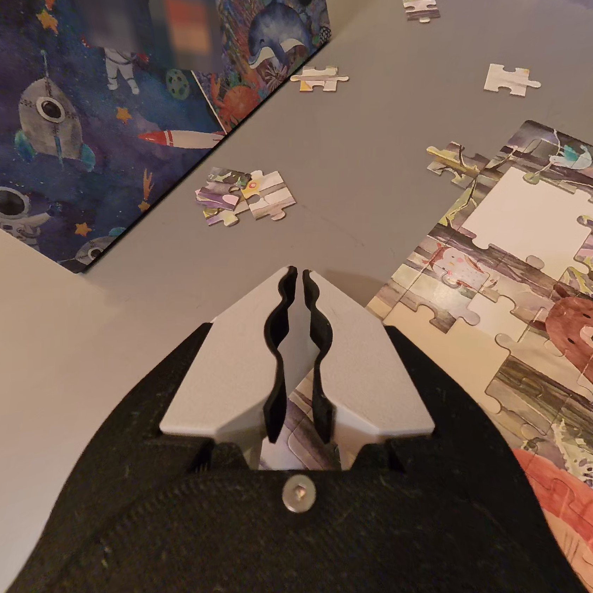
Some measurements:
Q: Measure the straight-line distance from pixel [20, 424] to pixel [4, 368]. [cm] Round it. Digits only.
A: 4
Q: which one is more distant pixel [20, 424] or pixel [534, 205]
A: pixel [534, 205]
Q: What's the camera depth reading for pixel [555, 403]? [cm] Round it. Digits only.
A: 14
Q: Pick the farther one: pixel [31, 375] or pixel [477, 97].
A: pixel [477, 97]
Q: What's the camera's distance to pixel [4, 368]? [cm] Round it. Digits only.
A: 17
